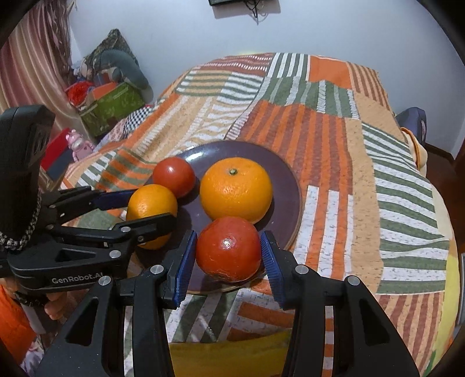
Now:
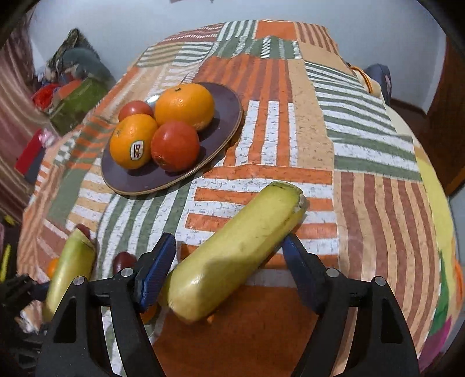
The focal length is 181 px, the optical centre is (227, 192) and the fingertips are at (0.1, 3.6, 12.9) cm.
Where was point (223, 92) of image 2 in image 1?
[279, 167]
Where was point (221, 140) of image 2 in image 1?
[278, 246]
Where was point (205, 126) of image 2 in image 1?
[260, 218]
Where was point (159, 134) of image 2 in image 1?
[214, 235]
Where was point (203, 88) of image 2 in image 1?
[262, 170]
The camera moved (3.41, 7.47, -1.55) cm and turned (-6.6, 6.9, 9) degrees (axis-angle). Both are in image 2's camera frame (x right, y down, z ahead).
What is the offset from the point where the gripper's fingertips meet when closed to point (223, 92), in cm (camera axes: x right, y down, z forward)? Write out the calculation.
Same point in image 1: (279, 167)
Lens distortion: too large to triangulate
Estimated depth ≈ 20.6 cm
Right of the camera ≈ -0.5 cm
Down from the camera ≈ -12.8 cm
Offset = (right, down, depth) − fingertips = (-0.5, -12.8, 20.6) − (0.1, 3.6, 12.9) = (-0.6, -16.4, 7.7) cm
Is that point where the fingertips would close? no
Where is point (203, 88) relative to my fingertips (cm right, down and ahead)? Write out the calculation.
Same point in image 1: (262, 170)
Lens distortion: too large to triangulate
Estimated depth ≈ 16.8 cm
Right of the camera ≈ -2.5 cm
Down from the camera ≈ -11.1 cm
Offset = (right, down, depth) − fingertips = (-2.5, -11.1, 16.8) − (0.1, 3.6, 12.9) = (-2.6, -14.7, 3.9) cm
Is that point where the fingertips would close? no
